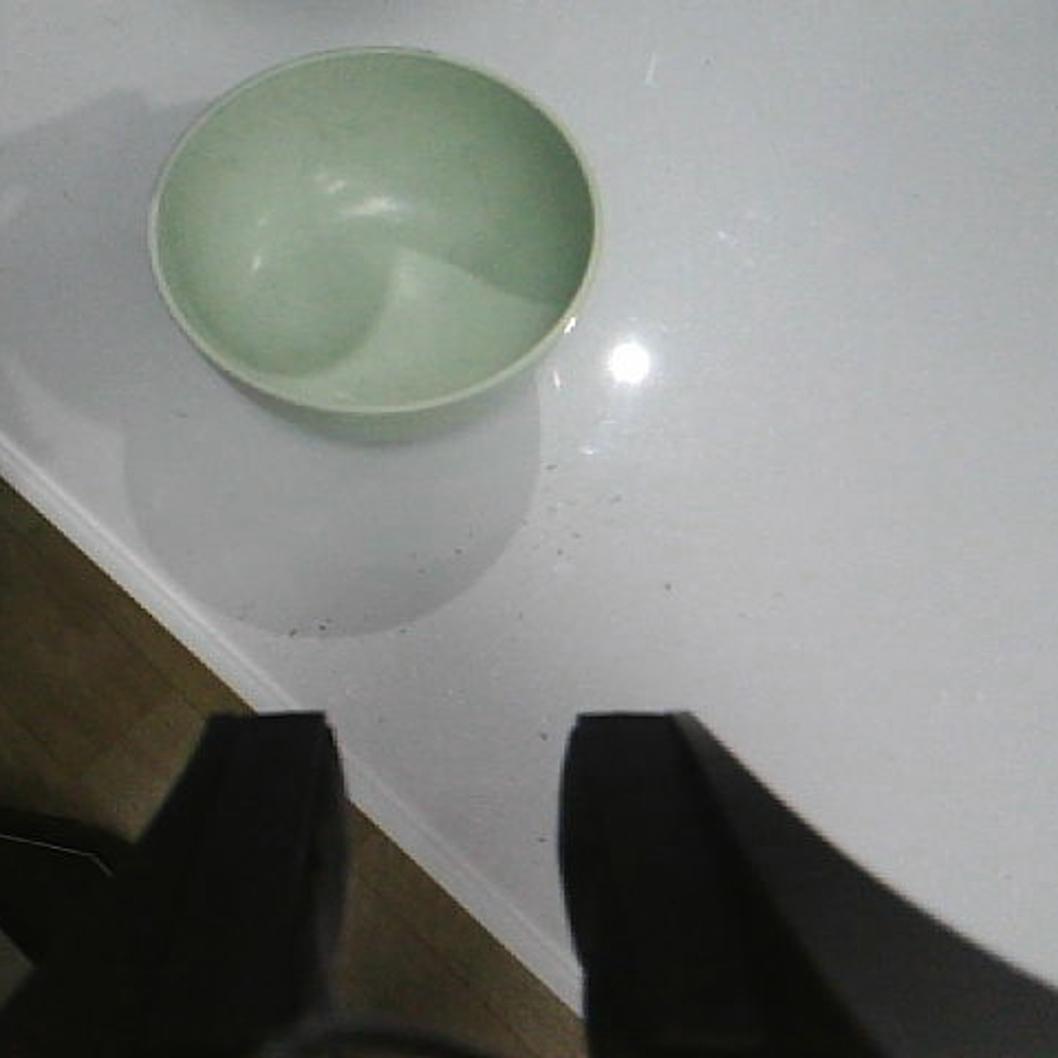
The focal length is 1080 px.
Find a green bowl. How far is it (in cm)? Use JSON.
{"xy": [373, 221], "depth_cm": 37.2}
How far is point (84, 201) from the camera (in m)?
0.398
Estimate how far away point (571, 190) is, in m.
0.328
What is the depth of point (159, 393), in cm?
36.5
